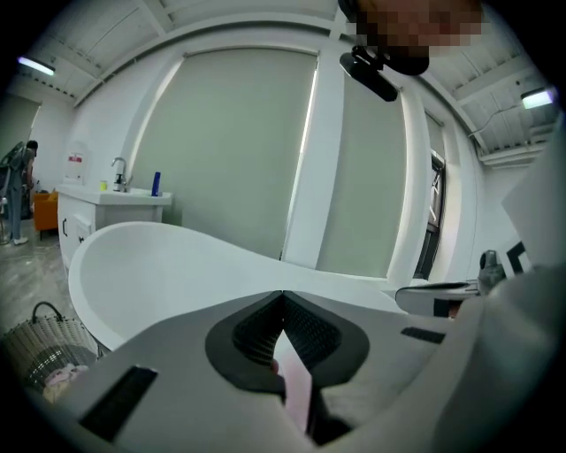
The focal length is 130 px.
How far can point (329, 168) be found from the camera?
750 mm

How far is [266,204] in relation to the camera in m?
0.891

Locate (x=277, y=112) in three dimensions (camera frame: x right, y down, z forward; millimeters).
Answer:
(-41, -854, 818)

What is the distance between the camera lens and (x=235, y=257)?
2.353ft

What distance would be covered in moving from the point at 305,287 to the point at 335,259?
1.187 ft

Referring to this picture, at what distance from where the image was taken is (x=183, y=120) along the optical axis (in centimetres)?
78.0

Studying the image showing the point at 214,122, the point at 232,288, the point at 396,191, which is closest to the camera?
the point at 232,288

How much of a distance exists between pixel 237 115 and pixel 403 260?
1.757m

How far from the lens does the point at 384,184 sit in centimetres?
91.3

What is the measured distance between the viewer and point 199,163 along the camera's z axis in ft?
2.737

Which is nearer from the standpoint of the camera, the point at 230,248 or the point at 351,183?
the point at 230,248

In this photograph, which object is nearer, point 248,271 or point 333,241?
point 248,271

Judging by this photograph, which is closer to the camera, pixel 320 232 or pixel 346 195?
pixel 320 232

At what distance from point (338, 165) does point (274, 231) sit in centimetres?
66.8

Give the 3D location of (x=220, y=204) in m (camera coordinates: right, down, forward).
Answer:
(-0.433, -0.155, 0.877)

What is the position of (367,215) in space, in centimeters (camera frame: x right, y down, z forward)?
(65.8, -9.0, 93.5)

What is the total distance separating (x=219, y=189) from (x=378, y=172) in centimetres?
122.1

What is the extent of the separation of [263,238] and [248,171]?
1.565 ft

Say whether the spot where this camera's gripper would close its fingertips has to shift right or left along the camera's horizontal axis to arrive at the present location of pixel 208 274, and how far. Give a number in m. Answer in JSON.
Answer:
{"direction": "left", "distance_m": 0.415}

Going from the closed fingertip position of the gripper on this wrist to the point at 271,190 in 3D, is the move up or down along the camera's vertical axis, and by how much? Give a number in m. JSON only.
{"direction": "up", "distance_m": 0.299}

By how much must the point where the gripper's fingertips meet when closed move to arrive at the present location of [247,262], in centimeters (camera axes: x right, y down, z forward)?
(-20.8, 14.6, 61.6)

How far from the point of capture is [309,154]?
0.738 m

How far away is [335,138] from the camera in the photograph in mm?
730

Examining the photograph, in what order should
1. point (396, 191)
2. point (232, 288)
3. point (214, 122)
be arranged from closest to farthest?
point (232, 288) → point (214, 122) → point (396, 191)

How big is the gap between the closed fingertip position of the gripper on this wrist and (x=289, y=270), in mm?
673

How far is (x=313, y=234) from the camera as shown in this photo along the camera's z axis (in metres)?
0.784

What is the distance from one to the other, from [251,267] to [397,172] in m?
1.387
